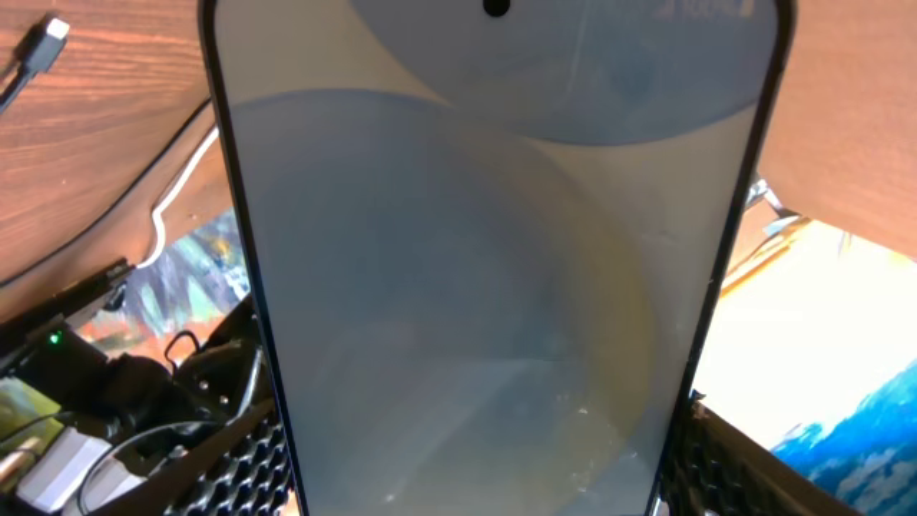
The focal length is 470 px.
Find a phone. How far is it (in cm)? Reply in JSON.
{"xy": [492, 149], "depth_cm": 6.5}
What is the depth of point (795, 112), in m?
0.591
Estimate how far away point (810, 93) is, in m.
0.534
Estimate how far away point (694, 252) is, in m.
0.070
